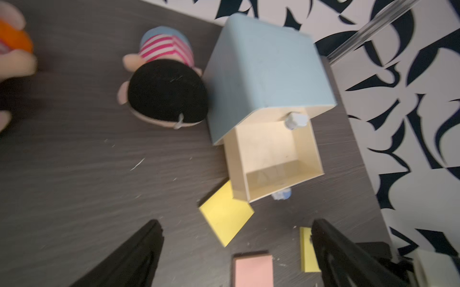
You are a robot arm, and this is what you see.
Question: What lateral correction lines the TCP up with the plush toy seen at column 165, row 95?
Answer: 0.090 metres to the left.

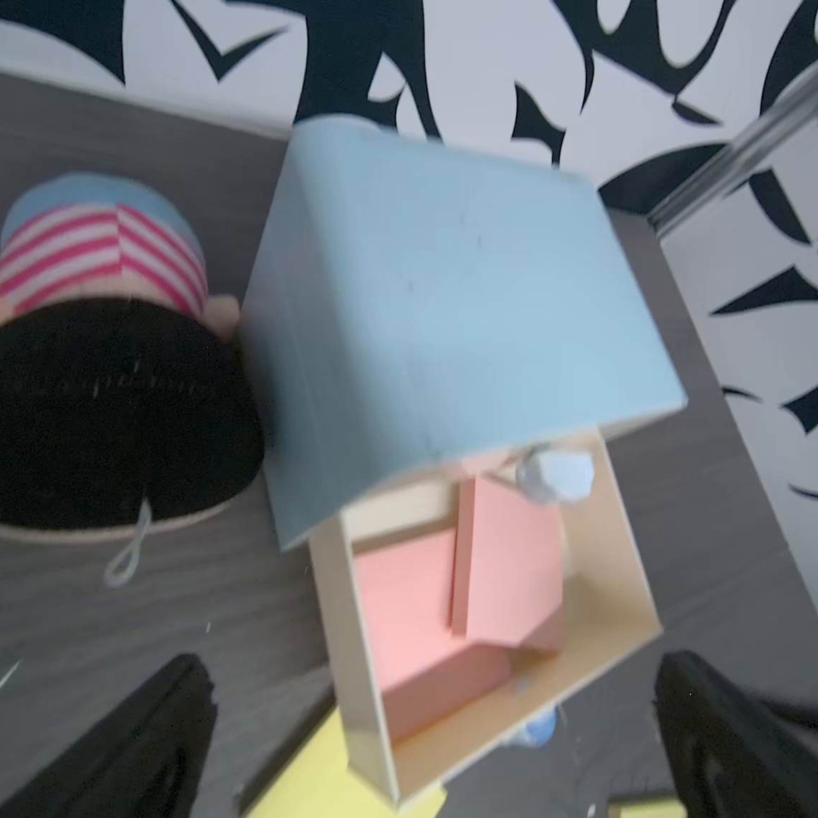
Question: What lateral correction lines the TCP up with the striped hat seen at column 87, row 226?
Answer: 0.151 metres to the left.

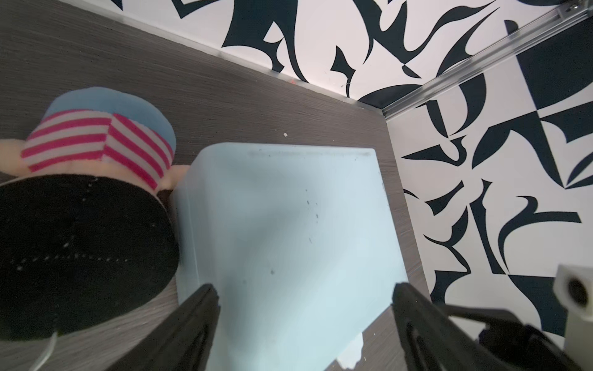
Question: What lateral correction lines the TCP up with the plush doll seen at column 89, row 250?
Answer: 0.119 metres to the left.

